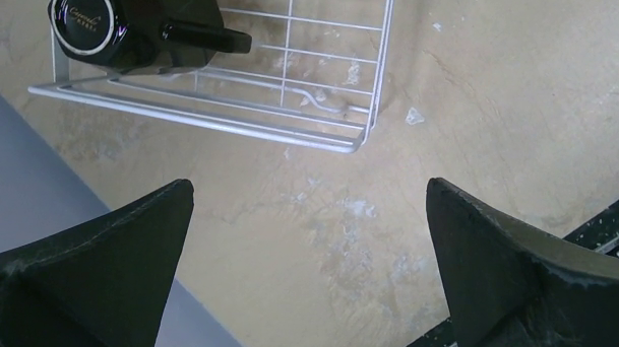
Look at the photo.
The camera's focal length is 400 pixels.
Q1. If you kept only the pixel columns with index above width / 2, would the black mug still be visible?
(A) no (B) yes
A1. A

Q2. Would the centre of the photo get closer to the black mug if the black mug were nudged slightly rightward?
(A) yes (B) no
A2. A

